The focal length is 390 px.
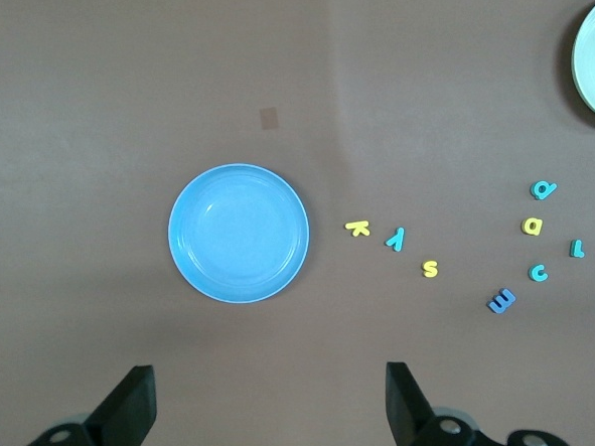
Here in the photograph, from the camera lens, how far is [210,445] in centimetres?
59.8

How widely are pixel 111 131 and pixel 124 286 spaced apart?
0.744 feet

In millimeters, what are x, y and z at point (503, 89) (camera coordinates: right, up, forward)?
(299, 194, 561)

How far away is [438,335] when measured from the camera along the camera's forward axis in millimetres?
590

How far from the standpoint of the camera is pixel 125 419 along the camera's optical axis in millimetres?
123

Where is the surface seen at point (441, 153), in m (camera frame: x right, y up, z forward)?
(0.210, 0.101, 0.567)

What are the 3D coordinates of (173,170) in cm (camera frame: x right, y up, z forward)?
(-17.9, 7.6, 56.4)

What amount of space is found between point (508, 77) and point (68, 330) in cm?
74.8

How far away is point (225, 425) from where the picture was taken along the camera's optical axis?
59.6cm

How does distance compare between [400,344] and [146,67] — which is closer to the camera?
[146,67]

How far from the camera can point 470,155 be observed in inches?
22.36

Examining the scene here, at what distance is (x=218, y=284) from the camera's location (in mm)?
568

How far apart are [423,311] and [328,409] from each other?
208 mm

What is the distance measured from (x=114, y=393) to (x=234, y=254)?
44.3cm

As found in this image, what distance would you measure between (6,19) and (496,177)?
0.734 metres

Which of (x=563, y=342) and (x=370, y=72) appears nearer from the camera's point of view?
(x=370, y=72)

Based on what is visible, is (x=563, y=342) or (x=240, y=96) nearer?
(x=240, y=96)

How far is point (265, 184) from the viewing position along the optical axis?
55.9cm

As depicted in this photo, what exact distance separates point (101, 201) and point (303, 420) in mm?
447

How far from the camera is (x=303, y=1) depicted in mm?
547

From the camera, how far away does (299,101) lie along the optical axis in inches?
21.98
